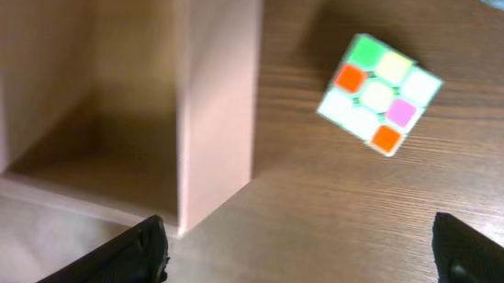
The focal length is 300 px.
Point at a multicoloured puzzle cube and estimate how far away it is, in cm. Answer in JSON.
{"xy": [382, 88], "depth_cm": 18.4}
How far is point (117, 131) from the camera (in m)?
0.323
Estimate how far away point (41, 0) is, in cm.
25.3
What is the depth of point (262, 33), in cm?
26.0
